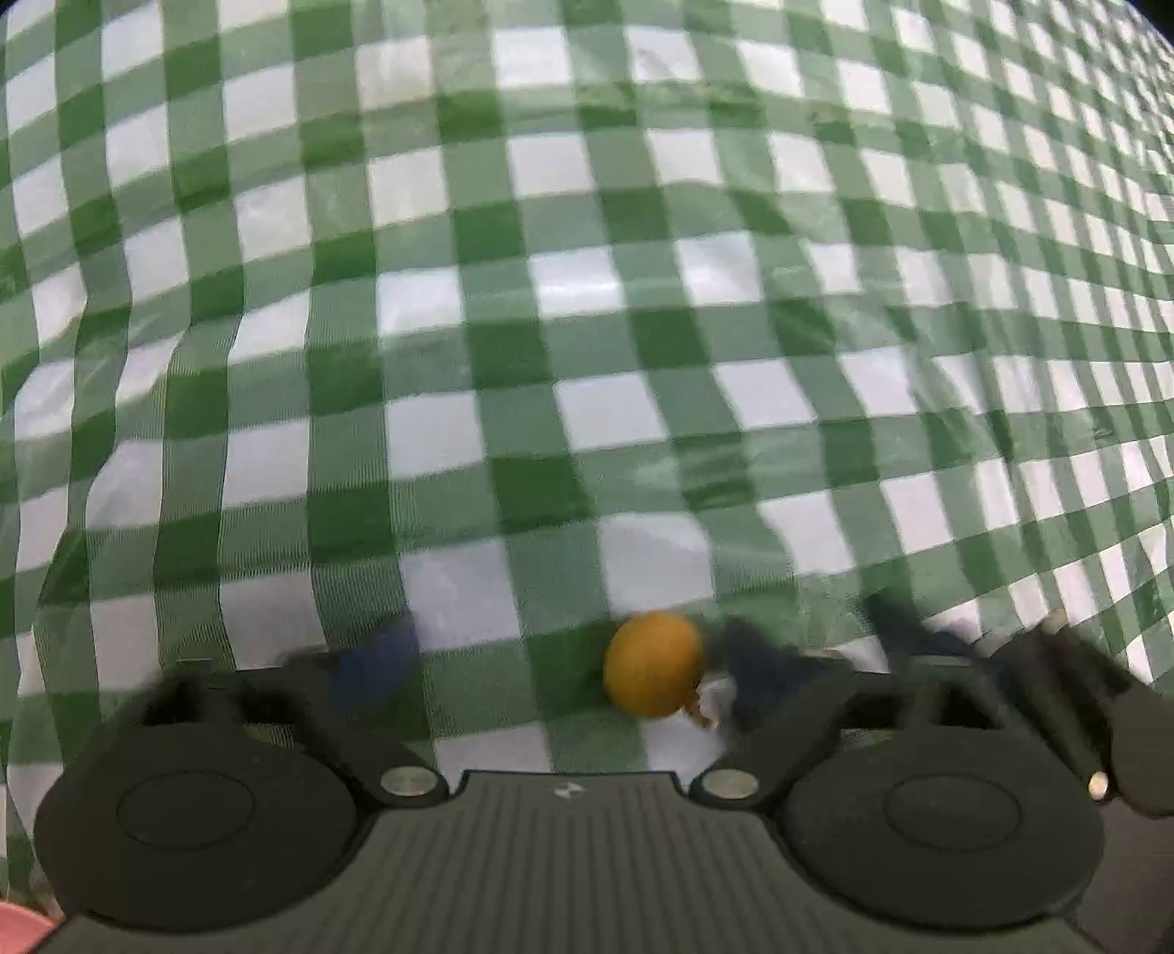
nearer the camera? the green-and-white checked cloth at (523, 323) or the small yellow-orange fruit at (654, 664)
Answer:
small yellow-orange fruit
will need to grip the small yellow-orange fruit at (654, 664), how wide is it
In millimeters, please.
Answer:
28
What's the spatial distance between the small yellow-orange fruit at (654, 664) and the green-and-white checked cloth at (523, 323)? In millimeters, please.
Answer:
128
